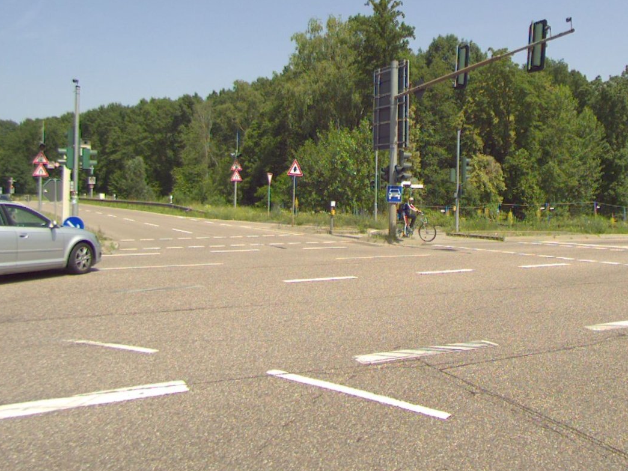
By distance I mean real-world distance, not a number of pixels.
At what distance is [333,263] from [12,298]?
6.48 meters

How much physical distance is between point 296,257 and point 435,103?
188 ft

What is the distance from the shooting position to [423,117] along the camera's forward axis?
6597 centimetres

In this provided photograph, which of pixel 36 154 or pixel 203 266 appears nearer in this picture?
pixel 203 266

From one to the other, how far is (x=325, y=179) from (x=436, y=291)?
116 feet

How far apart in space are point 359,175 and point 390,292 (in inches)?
1347

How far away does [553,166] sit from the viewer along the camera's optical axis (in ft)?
208

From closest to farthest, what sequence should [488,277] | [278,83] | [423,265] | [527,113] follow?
[488,277]
[423,265]
[527,113]
[278,83]

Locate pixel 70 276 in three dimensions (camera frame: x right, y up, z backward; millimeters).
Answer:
(-4372, -687, -11058)

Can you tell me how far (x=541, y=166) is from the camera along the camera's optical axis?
66510 mm

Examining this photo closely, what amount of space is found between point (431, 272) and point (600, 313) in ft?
14.6

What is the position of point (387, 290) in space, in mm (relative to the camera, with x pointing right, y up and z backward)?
(1162, -825, -9316)

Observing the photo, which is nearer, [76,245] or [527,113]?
[76,245]

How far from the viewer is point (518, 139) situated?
204 feet

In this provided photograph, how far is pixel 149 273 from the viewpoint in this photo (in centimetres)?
1138

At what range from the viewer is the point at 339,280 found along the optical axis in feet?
34.3

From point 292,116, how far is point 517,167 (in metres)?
25.5

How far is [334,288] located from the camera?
31.3 ft

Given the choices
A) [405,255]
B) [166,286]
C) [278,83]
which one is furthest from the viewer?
[278,83]

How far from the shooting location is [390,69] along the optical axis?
21.3 metres

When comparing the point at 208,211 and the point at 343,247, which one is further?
the point at 208,211

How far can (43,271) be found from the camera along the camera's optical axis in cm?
1167

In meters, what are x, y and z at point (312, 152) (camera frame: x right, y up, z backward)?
(-0.09, 6.08, -44.77)
